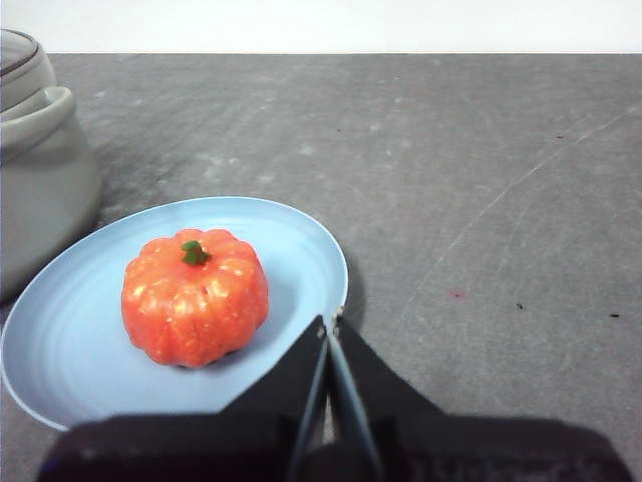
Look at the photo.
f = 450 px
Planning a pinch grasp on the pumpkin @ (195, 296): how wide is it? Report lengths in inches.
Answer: 3.0 inches.
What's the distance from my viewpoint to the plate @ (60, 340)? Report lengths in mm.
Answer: 272 millimetres.
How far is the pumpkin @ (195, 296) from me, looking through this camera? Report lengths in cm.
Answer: 22.6 centimetres.
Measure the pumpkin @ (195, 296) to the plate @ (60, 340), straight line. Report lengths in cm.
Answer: 10.9 centimetres.
